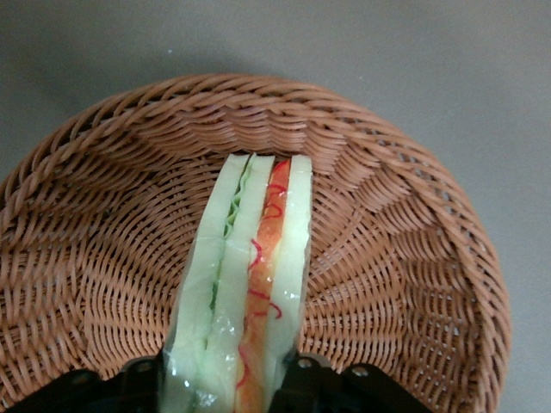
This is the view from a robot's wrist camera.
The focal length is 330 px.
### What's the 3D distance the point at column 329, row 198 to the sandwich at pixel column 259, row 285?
Best guess: 8.2 cm.

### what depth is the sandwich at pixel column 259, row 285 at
About 14.2 cm from the camera.

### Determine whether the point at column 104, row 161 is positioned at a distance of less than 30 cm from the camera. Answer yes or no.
yes

